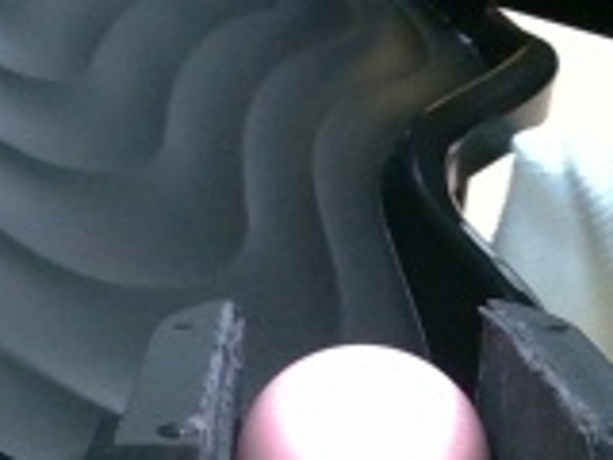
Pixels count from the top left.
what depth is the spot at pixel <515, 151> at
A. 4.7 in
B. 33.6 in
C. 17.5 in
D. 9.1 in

D.

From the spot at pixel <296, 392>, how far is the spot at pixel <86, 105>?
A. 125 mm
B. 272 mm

A.

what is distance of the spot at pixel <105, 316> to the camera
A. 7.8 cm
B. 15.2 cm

B.

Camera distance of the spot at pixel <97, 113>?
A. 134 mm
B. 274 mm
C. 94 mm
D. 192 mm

D.

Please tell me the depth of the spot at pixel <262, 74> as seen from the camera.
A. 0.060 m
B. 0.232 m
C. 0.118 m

B.

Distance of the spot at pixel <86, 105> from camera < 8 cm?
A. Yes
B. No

B.

